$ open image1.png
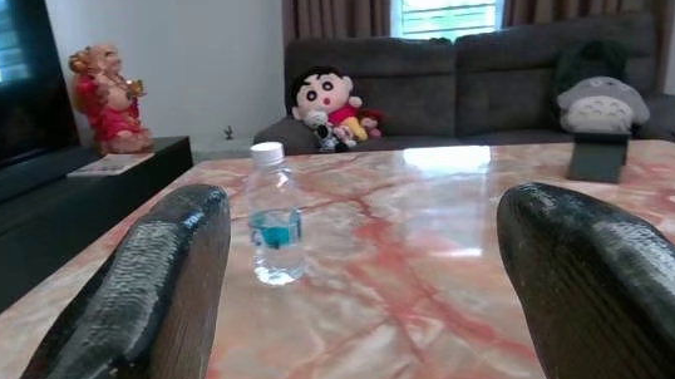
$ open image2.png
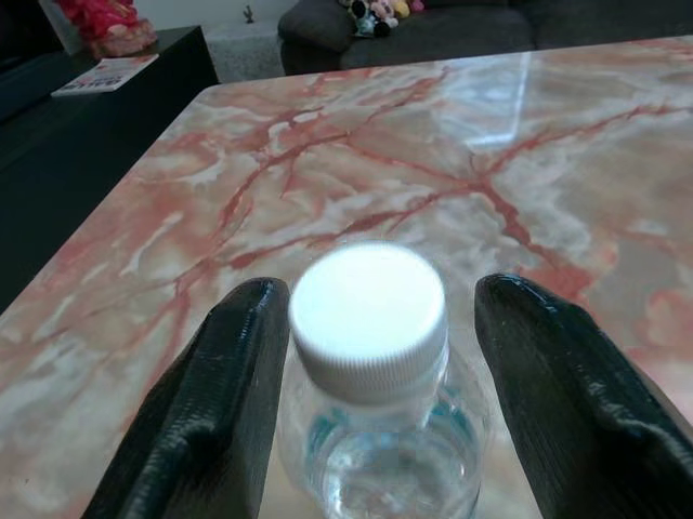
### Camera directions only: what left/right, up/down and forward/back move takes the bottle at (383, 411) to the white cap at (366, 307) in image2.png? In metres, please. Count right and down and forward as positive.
-0.003, -0.019, 0.002

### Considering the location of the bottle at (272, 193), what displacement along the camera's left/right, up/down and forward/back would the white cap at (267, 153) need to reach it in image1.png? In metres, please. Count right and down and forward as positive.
0.004, 0.036, 0.007

